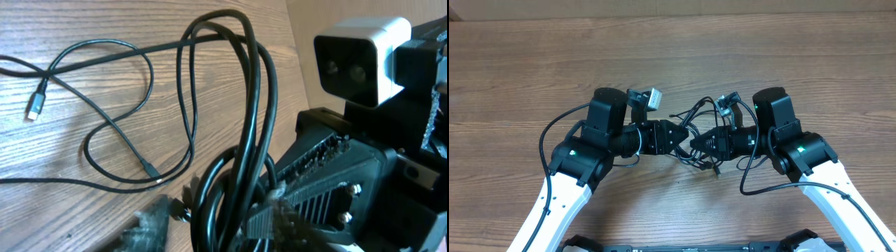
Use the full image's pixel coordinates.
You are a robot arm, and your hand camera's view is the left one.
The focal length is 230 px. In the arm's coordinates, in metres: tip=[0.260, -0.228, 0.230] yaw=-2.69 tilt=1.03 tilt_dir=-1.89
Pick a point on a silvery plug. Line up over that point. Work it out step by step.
Silvery plug: at (32, 110)
Spot straight below the gripper: (215, 205)
Gap right in the image ≈ -0.034 m
Gap up in the image ≈ 0.076 m
Image right, in the arm's axes = (cos(yaw), sin(yaw)) = (cos(-2.69), sin(-2.69)) = (-0.900, -0.436)
Image up, in the arm's axes = (-sin(yaw), cos(yaw)) = (0.436, -0.900)
Move = gap right × image right + gap up × image up = -0.034 × (-0.900, -0.436) + 0.076 × (0.436, -0.900) = (0.064, -0.054) m
Target = tip + move = (0.260, -0.228) + (0.064, -0.054) = (0.324, -0.282) m
Distance to move = √(0.064² + (-0.054)²) = 0.084 m
Lined up already (within 0.02 m)? 0.084 ≥ 0.02, so no
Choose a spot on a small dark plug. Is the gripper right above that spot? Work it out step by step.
Small dark plug: at (151, 170)
Spot straight below the gripper: (215, 205)
Gap right in the image ≈ 0.112 m (measured in the arm's xy plane; from this camera angle, the point appears left of the landing spot)
Gap up in the image ≈ 0.018 m
Image right, in the arm's axes = (cos(yaw), sin(yaw)) = (cos(-2.69), sin(-2.69)) = (-0.900, -0.436)
Image up, in the arm's axes = (-sin(yaw), cos(yaw)) = (0.436, -0.900)
Move = gap right × image right + gap up × image up = 0.112 × (-0.900, -0.436) + 0.018 × (0.436, -0.900) = (-0.093, -0.065) m
Target = tip + move = (0.260, -0.228) + (-0.093, -0.065) = (0.167, -0.293) m
Distance to move = √((-0.093)² + (-0.065)²) = 0.113 m
Lined up (within 0.02 m)? 0.113 ≥ 0.02, so no
